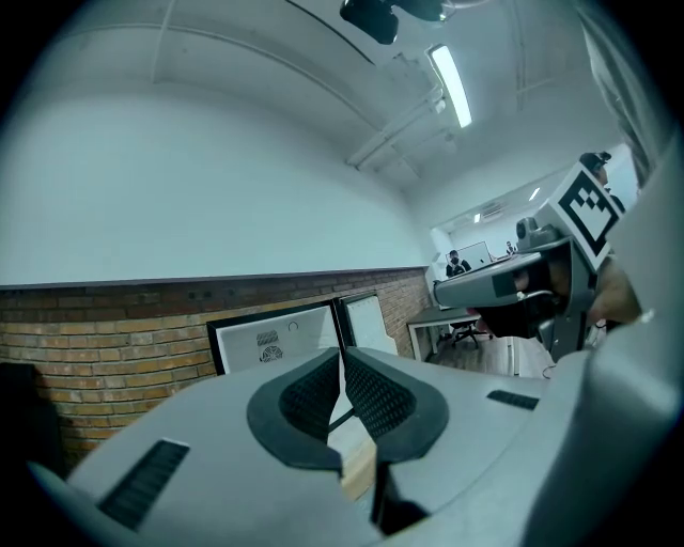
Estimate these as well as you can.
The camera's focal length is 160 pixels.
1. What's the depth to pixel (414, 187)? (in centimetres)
about 280.5 cm
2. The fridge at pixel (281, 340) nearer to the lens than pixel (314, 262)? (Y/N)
Y
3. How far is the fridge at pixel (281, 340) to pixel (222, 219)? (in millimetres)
about 635 mm
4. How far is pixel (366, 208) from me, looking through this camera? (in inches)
about 65.6 in
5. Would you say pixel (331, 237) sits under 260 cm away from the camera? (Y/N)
Y
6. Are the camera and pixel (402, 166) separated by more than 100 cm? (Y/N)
Y
